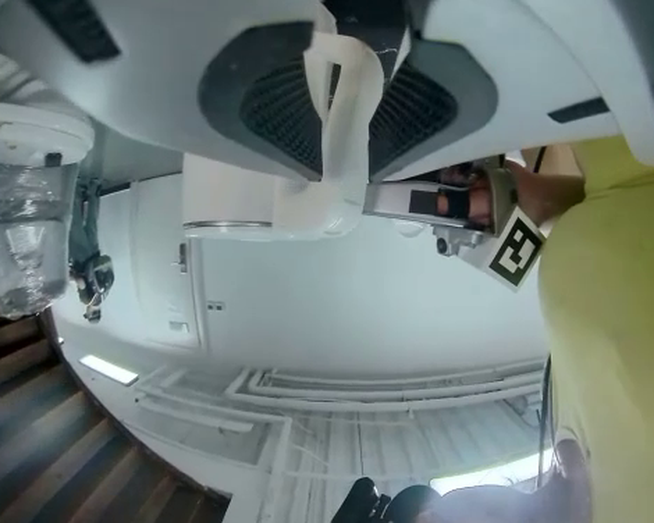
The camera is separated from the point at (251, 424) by one hundred forty-eight centimetres.
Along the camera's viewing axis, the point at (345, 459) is one hundred thirty-eight centimetres out.
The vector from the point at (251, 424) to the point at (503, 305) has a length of two hundred ninety-eight centimetres.
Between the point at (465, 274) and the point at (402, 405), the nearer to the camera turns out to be the point at (402, 405).
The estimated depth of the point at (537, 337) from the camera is one hundred ninety-nine centimetres.
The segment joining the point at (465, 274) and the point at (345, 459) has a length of two hundred twenty centimetres.
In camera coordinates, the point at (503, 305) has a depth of one hundred ninety-nine centimetres.
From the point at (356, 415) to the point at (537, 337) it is two hundred seventy-two centimetres.
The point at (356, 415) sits one hundred eighty-nine centimetres from the camera.
